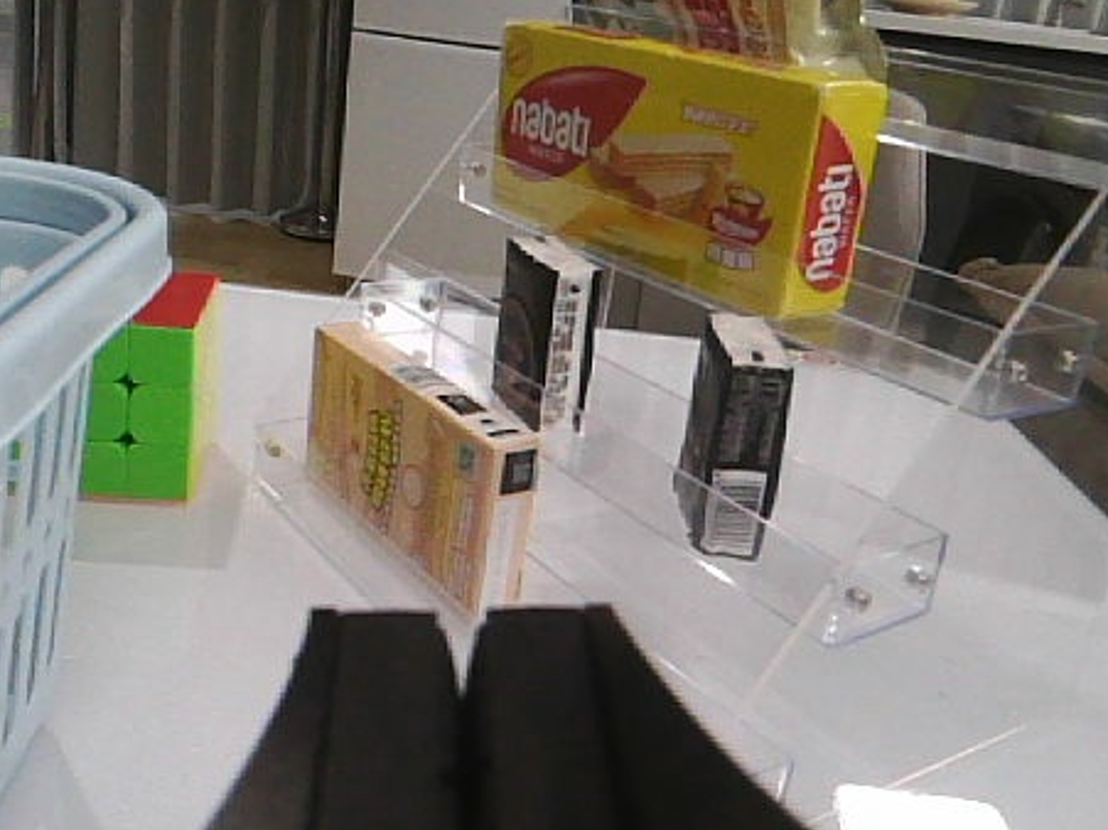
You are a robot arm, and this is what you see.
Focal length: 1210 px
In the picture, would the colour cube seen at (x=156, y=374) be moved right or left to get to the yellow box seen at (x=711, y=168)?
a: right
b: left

a

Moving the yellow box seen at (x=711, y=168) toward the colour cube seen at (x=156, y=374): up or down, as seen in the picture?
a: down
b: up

a

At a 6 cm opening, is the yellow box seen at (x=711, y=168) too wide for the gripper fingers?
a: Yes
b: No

a

